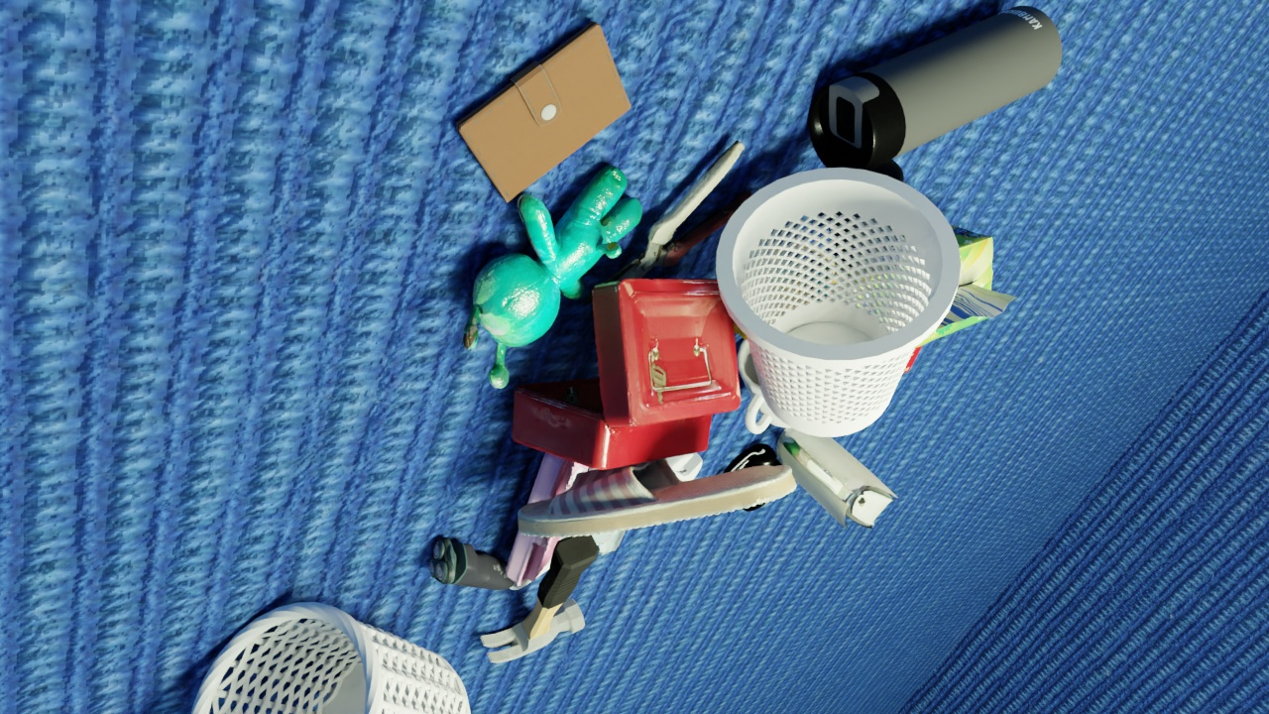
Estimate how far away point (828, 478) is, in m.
1.148
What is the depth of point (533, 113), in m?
0.643
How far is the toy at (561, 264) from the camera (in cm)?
71.9
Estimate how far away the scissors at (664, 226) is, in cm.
80.0
